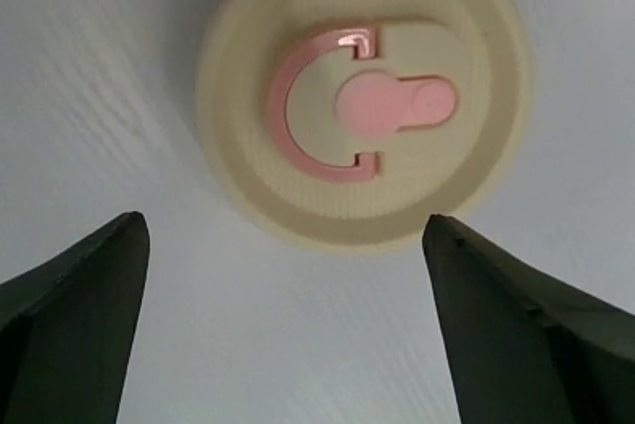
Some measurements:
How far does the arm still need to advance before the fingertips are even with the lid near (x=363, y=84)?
That'd be 7.0 centimeters.

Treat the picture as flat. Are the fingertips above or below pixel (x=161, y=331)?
The fingertips appear above pixel (x=161, y=331) in the picture.

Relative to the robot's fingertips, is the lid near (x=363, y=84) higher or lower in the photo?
In the photo, the lid near (x=363, y=84) appears higher than the robot's fingertips.

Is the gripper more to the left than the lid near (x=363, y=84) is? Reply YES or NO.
YES

